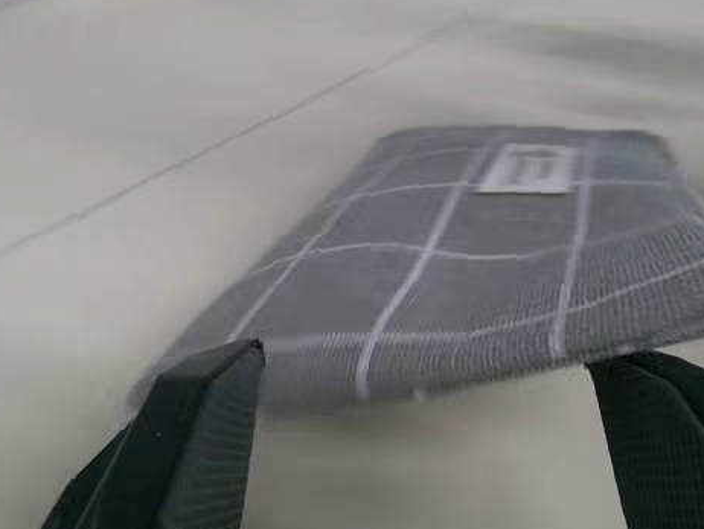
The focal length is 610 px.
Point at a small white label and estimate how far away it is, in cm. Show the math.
Pixel: (524, 169)
Opposite edges: (490, 168), (572, 170)
Size in pixels = sqrt((572 - 490)**2 + (170 - 168)**2) = 82 px
Actual size ~ 2.8 cm
Distance from the camera = focal length * actual size / size in pixels = 610 * 2.8 / 82 = 20.8 cm
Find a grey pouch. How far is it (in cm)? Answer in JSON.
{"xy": [494, 253], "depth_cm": 14.9}
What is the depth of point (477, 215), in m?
0.181
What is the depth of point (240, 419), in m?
0.089
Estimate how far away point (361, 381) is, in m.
0.109
